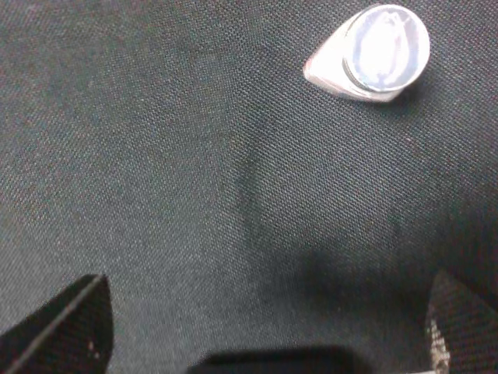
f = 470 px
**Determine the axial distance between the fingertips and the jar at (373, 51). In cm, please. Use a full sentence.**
Projected onto the approach axis, the distance from the fingertips to the jar at (373, 51) comes to 7.9 cm.

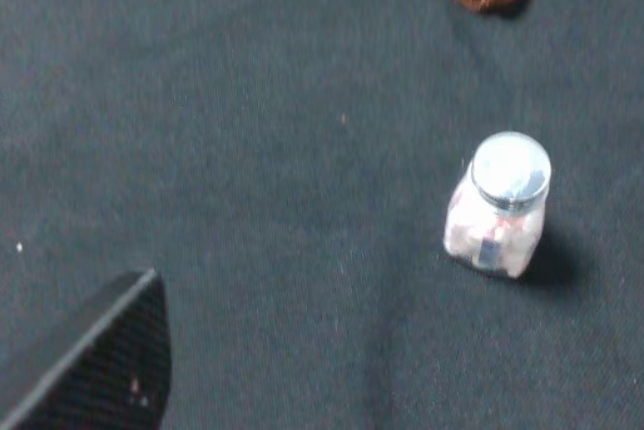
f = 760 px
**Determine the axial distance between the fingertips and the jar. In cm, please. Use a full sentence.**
Projected onto the approach axis, the distance from the fingertips to the jar comes to 16.3 cm.

